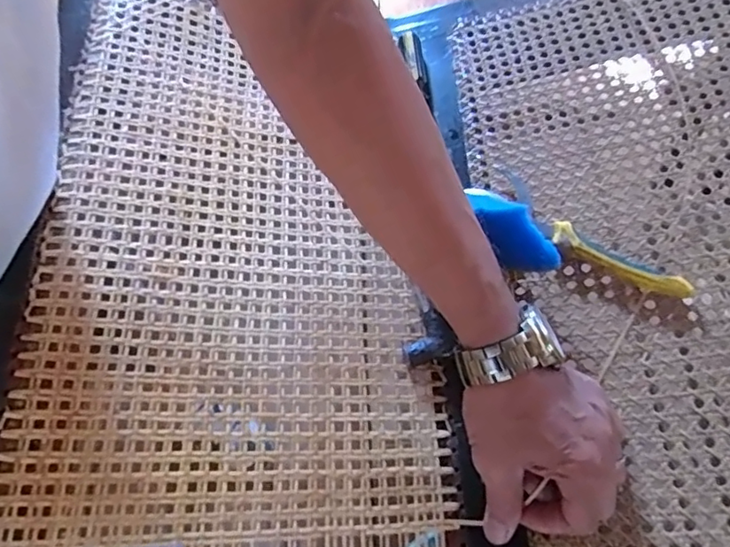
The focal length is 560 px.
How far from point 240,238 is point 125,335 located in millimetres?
115

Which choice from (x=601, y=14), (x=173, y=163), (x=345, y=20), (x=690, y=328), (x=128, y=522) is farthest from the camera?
(x=601, y=14)

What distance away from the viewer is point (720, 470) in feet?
1.211

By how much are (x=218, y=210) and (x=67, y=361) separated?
16.0 centimetres

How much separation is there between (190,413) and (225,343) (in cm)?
5.5

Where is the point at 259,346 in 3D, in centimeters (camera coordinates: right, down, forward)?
(-7.9, 5.4, 41.8)

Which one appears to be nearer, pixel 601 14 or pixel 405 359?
pixel 405 359

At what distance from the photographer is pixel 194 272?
0.429 m

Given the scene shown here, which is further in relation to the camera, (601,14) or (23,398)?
(601,14)

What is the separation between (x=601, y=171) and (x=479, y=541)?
31.2 cm

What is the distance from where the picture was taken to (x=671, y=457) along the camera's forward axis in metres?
0.379

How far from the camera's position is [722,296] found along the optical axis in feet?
1.358

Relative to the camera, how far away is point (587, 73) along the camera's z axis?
519mm

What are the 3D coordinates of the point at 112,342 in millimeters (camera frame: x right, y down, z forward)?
(-176, 48, 390)

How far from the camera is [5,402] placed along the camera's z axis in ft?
1.173

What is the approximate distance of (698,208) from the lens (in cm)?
44.7

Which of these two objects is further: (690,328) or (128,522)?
(690,328)

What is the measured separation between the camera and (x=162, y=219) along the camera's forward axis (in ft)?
1.447

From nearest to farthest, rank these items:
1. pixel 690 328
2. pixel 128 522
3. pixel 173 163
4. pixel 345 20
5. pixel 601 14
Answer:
1. pixel 345 20
2. pixel 128 522
3. pixel 690 328
4. pixel 173 163
5. pixel 601 14

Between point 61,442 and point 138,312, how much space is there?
0.319ft

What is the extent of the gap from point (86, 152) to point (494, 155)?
1.132 ft

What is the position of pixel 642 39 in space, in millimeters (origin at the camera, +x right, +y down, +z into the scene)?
(260, -219, 526)

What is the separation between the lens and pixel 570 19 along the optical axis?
0.561 meters
